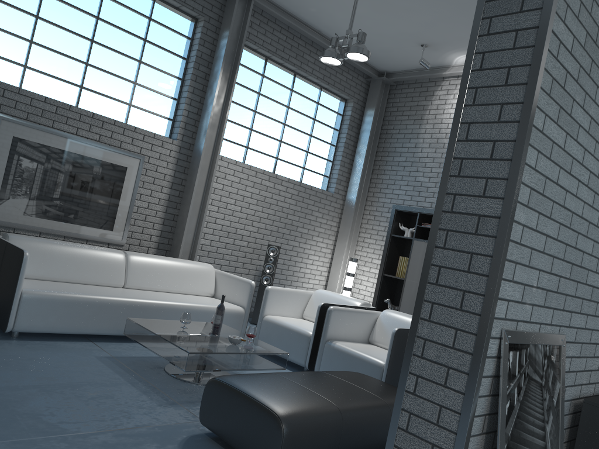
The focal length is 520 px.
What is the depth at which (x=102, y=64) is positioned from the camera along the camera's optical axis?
18.1 feet

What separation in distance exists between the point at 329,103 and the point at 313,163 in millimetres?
971

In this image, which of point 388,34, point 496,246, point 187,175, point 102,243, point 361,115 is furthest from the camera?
point 361,115

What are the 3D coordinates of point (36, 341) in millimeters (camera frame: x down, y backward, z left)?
(877, -3877, 1965)

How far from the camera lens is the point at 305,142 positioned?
25.2 ft

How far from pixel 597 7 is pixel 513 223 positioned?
1.07 meters

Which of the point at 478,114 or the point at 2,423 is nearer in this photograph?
the point at 478,114

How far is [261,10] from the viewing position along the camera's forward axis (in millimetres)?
6624

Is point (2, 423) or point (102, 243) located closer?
point (2, 423)

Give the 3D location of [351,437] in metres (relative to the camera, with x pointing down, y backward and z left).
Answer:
(1.12, -2.73, -0.28)

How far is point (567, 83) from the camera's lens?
207cm

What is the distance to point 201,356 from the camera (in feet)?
11.1

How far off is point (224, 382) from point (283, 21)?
5.22m

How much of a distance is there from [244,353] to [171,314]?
1.27 meters

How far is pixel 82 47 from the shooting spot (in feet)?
17.6

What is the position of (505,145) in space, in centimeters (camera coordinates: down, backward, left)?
(-29, -192, -76)

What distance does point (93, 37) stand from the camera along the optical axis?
5421 millimetres

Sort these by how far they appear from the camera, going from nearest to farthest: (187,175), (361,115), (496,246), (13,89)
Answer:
1. (496,246)
2. (13,89)
3. (187,175)
4. (361,115)

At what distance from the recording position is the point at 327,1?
6129mm

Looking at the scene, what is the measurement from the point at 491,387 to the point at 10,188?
4.62 meters

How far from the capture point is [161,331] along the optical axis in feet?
12.3

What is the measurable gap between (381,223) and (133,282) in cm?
407

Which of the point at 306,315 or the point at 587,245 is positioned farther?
the point at 306,315
